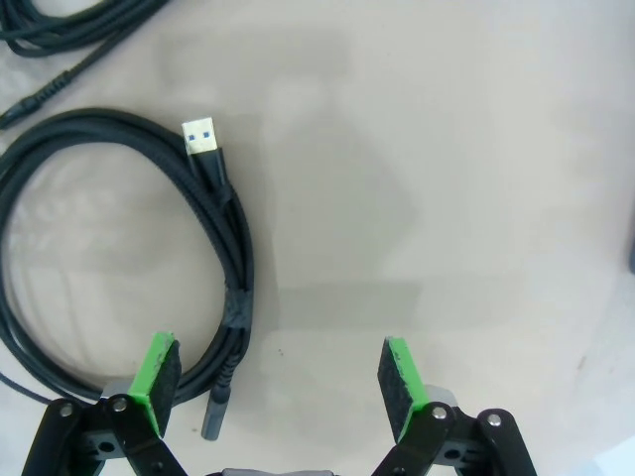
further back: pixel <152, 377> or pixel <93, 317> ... pixel <93, 317>
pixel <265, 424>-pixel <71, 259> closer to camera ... pixel <71, 259>
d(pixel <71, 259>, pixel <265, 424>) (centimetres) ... 14.6
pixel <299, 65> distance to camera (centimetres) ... 13.5
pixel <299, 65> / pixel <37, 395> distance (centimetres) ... 26.4
